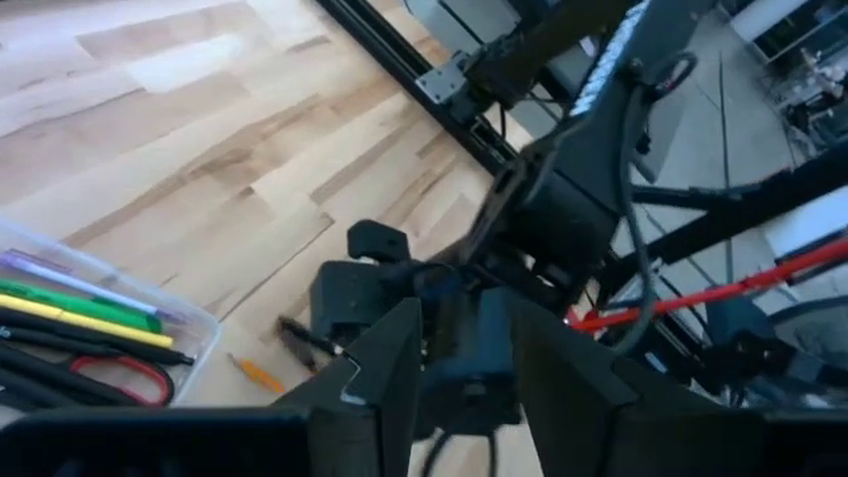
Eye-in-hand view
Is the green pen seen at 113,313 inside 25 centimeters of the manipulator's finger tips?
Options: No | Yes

No

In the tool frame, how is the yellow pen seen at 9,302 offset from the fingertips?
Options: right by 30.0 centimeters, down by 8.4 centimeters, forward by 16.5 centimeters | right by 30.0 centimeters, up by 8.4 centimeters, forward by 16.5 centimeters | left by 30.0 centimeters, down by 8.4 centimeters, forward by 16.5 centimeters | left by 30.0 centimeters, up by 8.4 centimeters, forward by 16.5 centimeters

left by 30.0 centimeters, down by 8.4 centimeters, forward by 16.5 centimeters

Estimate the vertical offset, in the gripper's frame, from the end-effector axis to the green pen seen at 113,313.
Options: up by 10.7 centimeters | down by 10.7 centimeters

down by 10.7 centimeters

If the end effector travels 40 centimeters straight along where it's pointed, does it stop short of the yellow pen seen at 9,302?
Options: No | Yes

No

